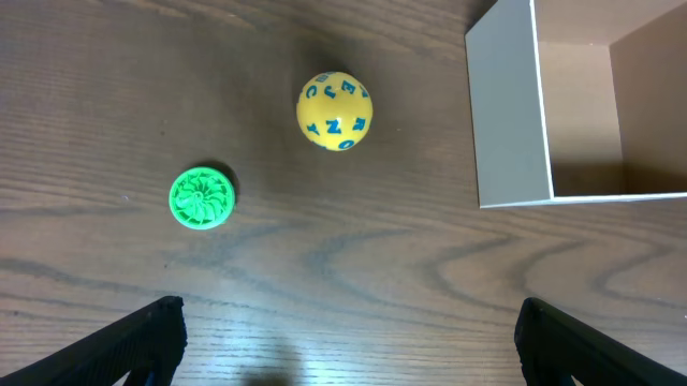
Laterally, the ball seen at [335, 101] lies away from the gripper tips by 0.8 cm to the left.
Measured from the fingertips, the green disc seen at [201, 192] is 22.7 cm away.
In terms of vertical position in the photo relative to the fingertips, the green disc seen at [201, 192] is further up.
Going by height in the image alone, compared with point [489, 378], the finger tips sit higher.
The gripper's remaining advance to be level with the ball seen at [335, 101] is 20.5 cm.
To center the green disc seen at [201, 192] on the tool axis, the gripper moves 11.9 cm to the left and 5.3 cm down.
